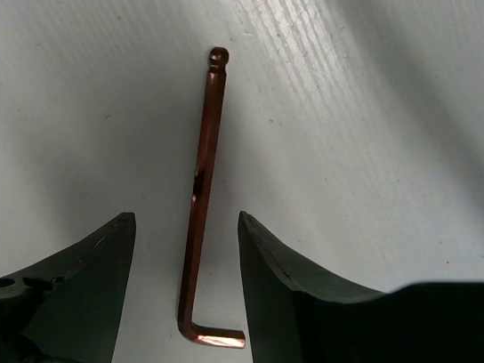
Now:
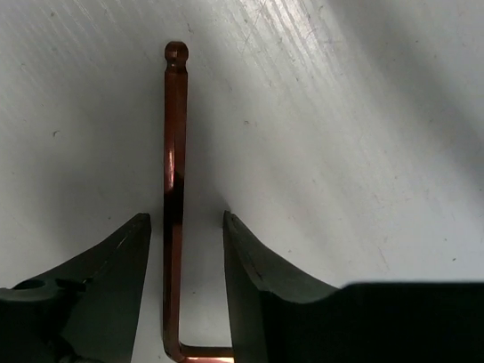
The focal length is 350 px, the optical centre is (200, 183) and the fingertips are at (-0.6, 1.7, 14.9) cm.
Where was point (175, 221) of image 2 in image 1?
[201, 206]
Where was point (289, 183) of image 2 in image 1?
[304, 179]
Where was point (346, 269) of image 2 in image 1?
[350, 263]
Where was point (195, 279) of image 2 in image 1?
[213, 260]
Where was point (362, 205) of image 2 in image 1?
[367, 203]
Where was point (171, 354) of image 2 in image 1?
[183, 330]
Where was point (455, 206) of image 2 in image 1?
[450, 212]
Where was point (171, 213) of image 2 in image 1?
[200, 198]
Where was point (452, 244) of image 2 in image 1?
[446, 247]
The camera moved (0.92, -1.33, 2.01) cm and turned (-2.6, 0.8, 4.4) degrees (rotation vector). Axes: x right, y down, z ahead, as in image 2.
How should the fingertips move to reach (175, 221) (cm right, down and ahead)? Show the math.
Match in image 1: (201, 206)
Lens distortion: small
With the camera's turn undone = (201, 206) rotated by (2.6, -0.8, -4.4) degrees = (197, 190)
Parallax in y = 190 − 221 = -31 px
Pixels from centre = 190 − 183 = 7 px
Depth = (focal length × move down − pixels from centre × move ahead) ÷ parallax = (350 × (-1.33) − 7 × 2.01) ÷ (-31) = (-465.5 − 14.07) ÷ (-31) = -479.57 ÷ (-31) = 15.5 cm
Right of the camera = (x − centre x) × depth ÷ focal length = (175 − 200) × 15.5 ÷ 350 = -1.1 cm
Down from the camera = (y − centre y) × depth ÷ focal length = (221 − 183) × 15.5 ÷ 350 = 1.7 cm
Offset = (right, down, depth) − fingertips = (-1.1, 1.7, 15.5) − (-0.6, 1.7, 14.9) = (-0.5, 0.0, 0.6) cm
Between the fingers? yes
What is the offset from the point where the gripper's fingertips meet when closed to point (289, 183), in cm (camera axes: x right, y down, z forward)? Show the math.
Match in image 1: (304, 179)
Lens distortion: small
With the camera's turn undone = (304, 179) rotated by (2.6, -0.8, -4.4) degrees = (298, 155)
Parallax in y = 155 − 183 = -28 px
Pixels from centre = 155 − 183 = -28 px
Depth = (focal length × move down − pixels from centre × move ahead) ÷ parallax = (350 × (-1.33) − (-28) × 2.01) ÷ (-28) = (-465.5 − (-56.28)) ÷ (-28) = -409.22 ÷ (-28) = 14.6 cm
Right of the camera = (x − centre x) × depth ÷ focal length = (289 − 200) × 14.6 ÷ 350 = 3.7 cm
Down from the camera = (y − centre y) × depth ÷ focal length = (183 − 183) × 14.6 ÷ 350 = 0.0 cm
Offset = (right, down, depth) − fingertips = (3.7, 0.0, 14.6) − (-0.6, 1.7, 14.9) = (4.3, -1.7, -0.3) cm
Between the fingers? maybe
